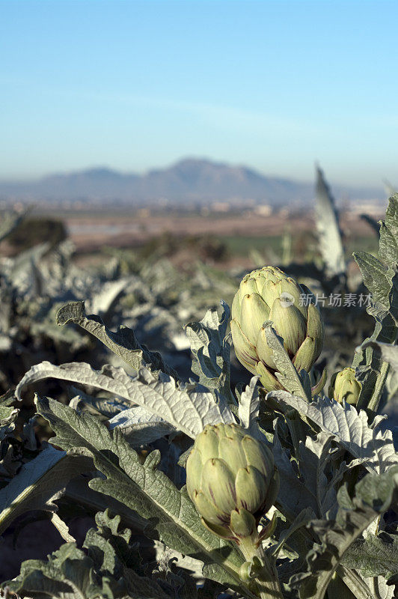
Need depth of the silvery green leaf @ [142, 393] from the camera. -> approximately 0.743 metres
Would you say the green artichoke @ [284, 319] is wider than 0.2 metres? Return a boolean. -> false
